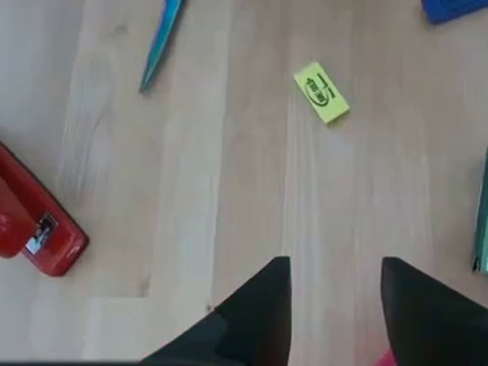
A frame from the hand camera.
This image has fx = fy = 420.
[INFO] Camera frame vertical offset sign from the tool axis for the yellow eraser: Up
